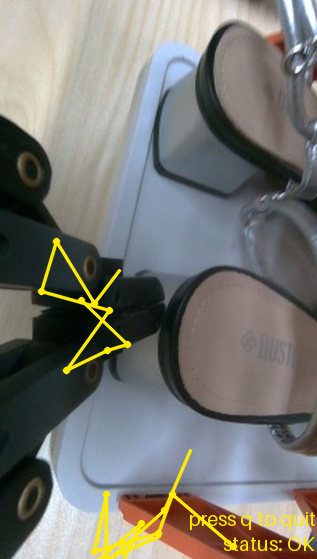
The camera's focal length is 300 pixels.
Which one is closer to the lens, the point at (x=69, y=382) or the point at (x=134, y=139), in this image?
The point at (x=69, y=382) sits closer.
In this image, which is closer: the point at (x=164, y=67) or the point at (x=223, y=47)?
Should be the point at (x=223, y=47).
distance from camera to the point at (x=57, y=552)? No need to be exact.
Maybe 13cm.
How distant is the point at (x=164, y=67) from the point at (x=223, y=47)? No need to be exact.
I get 6cm.
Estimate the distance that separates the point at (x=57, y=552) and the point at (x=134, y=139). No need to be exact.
About 19cm, straight-line.
